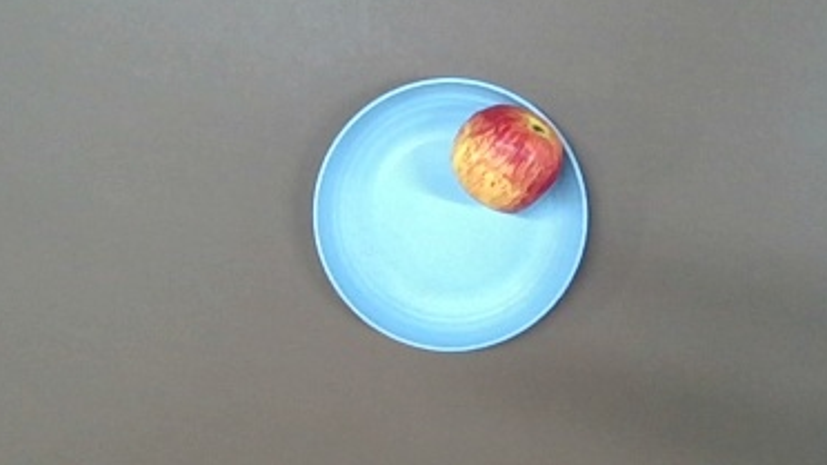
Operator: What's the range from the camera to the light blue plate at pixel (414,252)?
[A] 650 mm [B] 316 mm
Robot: A
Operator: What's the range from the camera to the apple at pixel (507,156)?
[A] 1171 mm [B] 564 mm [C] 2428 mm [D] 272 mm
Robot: B
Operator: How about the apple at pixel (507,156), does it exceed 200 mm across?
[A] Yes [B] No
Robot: B
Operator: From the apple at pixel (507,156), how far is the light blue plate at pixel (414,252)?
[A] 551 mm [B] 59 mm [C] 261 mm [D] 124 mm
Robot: D
